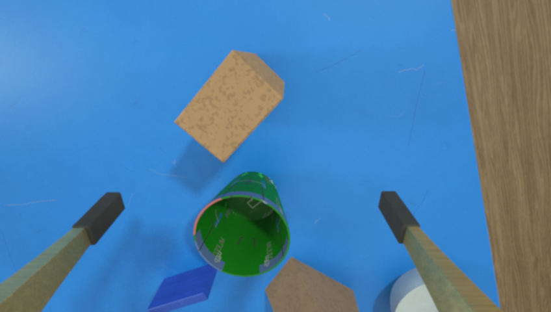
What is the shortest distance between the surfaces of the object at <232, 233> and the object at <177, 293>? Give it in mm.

50 mm

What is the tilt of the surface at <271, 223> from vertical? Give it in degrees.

10°

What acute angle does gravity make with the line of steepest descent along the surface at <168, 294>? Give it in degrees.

0°

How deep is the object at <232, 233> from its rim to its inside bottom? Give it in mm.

49 mm

